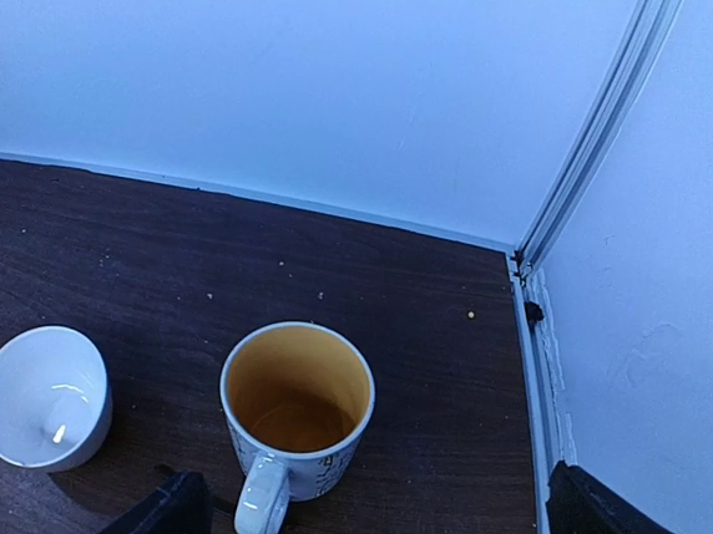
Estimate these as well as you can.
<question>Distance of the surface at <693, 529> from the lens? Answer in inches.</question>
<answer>7.4</answer>
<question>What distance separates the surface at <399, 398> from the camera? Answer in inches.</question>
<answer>14.3</answer>
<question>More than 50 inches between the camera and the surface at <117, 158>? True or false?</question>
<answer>false</answer>
